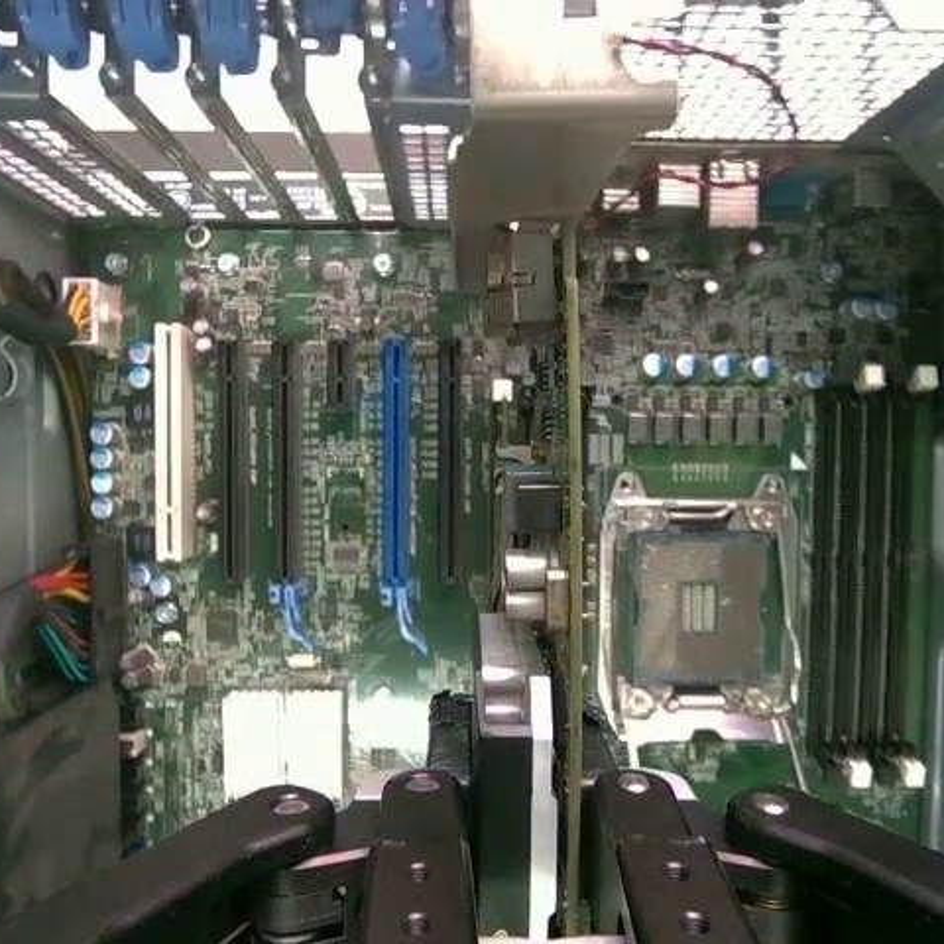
1. Does a 12 centimeters opening suffice to grasp the empty square processor socket across its width?
yes
2. Compute the depth of the green motherboard in camera coordinates. In centimetres, please.
29.0
